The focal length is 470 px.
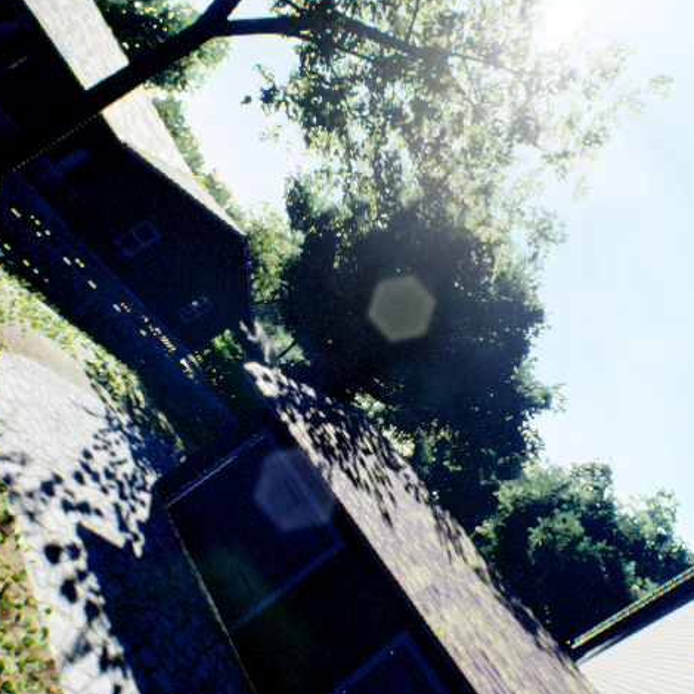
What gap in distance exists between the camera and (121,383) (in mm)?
14420

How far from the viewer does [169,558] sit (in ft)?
30.6

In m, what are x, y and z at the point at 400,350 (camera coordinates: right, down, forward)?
(4.60, 0.47, 39.85)

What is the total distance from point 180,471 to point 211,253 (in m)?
13.8

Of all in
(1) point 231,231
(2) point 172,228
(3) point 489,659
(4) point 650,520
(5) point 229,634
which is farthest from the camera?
(4) point 650,520

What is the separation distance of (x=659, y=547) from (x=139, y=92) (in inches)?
2109

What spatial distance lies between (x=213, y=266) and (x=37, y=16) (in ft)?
35.9

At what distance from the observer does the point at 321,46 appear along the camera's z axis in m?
11.6

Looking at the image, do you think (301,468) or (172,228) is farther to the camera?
(172,228)

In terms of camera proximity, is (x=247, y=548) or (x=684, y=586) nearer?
(x=247, y=548)

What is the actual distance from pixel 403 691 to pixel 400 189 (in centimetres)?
2994

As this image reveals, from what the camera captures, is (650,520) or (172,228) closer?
(172,228)

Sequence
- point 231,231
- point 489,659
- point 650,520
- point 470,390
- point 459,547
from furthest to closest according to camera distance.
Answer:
point 650,520 > point 470,390 > point 231,231 > point 459,547 > point 489,659

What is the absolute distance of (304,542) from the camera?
10.0 metres

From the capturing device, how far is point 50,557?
20.6ft

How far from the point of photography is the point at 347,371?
37.2m

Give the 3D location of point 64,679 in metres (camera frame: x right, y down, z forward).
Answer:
(-3.14, 3.71, 5.03)

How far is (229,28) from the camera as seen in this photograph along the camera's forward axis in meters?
11.5

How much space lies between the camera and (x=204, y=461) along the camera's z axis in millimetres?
11469

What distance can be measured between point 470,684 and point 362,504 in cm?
369

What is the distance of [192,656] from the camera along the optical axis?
7591 mm

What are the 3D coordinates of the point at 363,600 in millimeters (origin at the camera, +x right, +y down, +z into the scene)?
(352, 5137, 9137)

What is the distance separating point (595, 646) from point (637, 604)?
252cm
